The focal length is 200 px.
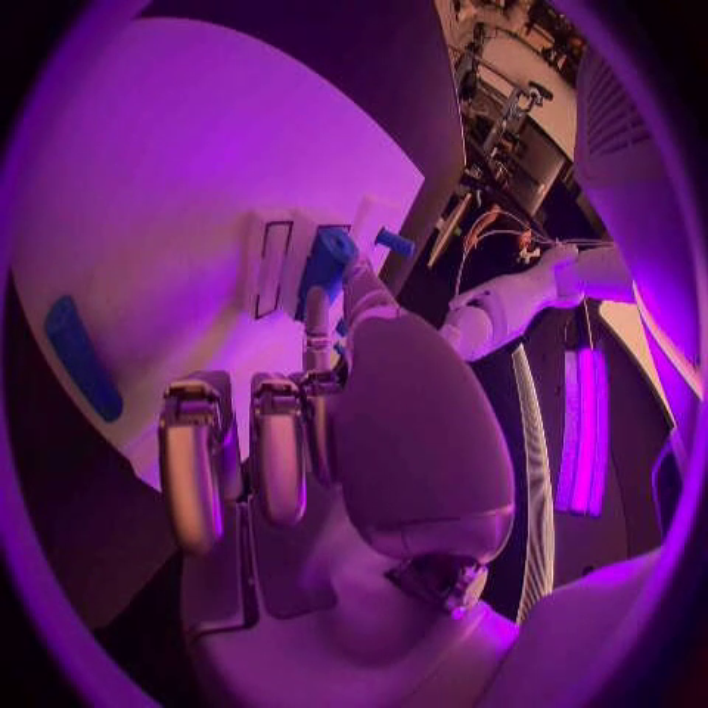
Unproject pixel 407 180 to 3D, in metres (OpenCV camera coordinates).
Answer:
(0.075, -0.179, 0.215)

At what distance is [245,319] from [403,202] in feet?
0.794

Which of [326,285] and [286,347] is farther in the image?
[286,347]

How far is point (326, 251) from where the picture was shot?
116mm

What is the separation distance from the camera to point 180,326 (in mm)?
84

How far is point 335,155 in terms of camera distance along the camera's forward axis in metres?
0.109

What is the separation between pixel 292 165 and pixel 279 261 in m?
0.046

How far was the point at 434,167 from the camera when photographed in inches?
10.44

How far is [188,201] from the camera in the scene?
57 millimetres

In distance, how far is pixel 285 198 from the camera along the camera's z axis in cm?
10.0

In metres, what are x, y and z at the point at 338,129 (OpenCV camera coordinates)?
(-0.007, -0.114, 0.096)

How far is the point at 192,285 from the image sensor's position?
0.262ft

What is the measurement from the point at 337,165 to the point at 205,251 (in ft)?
0.318

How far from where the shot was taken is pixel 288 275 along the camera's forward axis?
125 mm

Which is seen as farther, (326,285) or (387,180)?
(387,180)

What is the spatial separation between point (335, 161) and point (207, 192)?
0.087 meters

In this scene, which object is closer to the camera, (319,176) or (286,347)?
(319,176)

